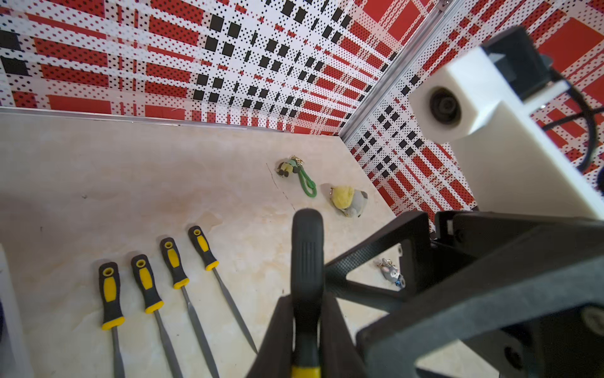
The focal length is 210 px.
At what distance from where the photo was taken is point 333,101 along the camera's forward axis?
656mm

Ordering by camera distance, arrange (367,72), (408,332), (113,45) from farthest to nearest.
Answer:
(367,72), (113,45), (408,332)

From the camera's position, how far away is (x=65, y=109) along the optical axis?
13.04 inches

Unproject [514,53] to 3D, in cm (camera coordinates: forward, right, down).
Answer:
(9.1, 9.0, -5.4)

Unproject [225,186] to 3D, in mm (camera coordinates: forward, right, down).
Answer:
(381, -144, -1)

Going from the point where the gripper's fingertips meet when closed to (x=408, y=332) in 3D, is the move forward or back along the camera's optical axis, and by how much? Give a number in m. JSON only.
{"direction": "back", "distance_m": 0.033}

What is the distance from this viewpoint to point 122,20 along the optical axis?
29.2 centimetres

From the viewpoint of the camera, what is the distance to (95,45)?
29.8 cm

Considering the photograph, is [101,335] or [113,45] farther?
[113,45]

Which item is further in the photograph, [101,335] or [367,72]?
[367,72]

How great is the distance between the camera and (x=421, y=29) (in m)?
0.584

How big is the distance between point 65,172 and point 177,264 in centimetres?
17.8

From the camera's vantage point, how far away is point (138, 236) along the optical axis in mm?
267

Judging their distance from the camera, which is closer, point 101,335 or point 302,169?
point 101,335

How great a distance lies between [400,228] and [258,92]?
47.2cm

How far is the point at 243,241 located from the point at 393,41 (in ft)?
2.008

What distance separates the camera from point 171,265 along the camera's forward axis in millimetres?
258

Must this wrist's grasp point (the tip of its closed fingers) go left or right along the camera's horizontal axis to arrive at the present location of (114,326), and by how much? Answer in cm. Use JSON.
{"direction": "left", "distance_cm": 18.8}

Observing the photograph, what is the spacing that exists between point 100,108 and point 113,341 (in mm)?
343

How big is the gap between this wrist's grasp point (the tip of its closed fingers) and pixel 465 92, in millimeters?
119

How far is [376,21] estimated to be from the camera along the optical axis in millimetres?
501

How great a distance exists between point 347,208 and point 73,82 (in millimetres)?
514

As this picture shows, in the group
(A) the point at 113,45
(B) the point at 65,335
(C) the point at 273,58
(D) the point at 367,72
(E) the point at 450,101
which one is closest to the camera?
(E) the point at 450,101

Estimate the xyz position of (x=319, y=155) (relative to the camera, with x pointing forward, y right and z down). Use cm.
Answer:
(61.5, 4.2, -8.4)

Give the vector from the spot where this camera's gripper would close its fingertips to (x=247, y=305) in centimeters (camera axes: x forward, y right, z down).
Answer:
(19.2, -7.9, 10.0)

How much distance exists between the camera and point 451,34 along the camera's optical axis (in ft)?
1.852

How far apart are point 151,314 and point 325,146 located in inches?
21.75
